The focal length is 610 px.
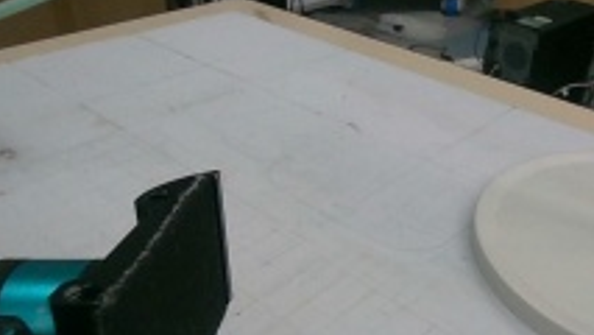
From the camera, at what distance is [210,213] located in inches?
3.92

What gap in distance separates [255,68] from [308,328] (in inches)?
13.67

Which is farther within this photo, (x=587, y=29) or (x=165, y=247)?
(x=587, y=29)

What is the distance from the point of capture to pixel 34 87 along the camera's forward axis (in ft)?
1.842

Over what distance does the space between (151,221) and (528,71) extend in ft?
5.688

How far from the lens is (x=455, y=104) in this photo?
516 mm

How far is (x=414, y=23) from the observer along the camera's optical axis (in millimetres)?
2816

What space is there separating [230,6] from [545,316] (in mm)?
672

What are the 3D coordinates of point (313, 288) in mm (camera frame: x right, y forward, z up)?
(10, 320, -64)

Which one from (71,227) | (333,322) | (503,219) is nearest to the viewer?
(333,322)

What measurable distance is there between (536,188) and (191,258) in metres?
0.332

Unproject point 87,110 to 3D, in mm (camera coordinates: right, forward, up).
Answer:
(-167, 521, 46)

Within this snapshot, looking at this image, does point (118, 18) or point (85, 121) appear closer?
point (85, 121)

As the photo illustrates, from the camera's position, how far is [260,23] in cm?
71.7

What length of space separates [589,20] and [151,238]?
194.1 cm

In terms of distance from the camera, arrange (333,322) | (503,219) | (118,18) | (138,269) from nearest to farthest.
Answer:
(138,269), (333,322), (503,219), (118,18)

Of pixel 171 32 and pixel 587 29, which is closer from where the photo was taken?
pixel 171 32

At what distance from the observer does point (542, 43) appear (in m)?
1.630

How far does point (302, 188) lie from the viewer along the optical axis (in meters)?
0.407

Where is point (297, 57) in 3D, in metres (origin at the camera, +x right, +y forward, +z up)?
(0.002, 0.619, 0.111)

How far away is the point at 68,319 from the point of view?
2.66 inches

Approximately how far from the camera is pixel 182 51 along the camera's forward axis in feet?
2.088

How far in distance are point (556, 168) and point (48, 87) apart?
0.428m
